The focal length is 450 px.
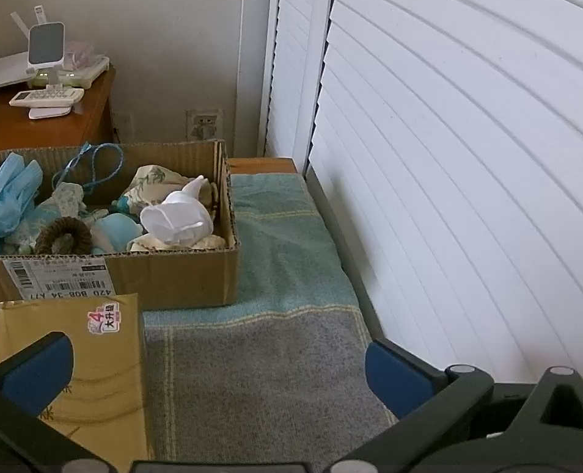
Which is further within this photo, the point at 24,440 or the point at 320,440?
the point at 320,440

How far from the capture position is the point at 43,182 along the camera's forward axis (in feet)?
1.228

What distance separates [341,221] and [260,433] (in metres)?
0.241

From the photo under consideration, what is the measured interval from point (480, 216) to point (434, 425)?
188mm

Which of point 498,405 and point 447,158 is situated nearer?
point 498,405

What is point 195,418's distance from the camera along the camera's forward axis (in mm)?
271

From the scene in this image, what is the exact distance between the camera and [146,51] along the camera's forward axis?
88.7cm

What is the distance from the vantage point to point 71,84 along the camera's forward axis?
0.726m

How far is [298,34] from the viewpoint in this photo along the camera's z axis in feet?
2.265

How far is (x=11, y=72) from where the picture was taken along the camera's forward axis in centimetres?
71.8

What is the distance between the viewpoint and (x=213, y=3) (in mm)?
853

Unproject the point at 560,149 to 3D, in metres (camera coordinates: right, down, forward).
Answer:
(0.120, -0.037, 0.173)

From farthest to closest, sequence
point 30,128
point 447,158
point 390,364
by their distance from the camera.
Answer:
point 30,128
point 447,158
point 390,364

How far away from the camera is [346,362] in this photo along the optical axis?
12.46 inches

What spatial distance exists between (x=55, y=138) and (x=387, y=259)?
53.1 centimetres

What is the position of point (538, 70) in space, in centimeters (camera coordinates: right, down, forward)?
(11.7, -7.5, 17.9)

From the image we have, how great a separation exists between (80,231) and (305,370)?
192 mm

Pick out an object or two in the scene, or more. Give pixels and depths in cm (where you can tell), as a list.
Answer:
- gold box (96,365): 22.6 cm
- white cloth (176,222): 31.1 cm
- brown hair tie (64,236)
- blue pouch (5,198): 29.7 cm
- open cardboard box (176,271): 30.5 cm
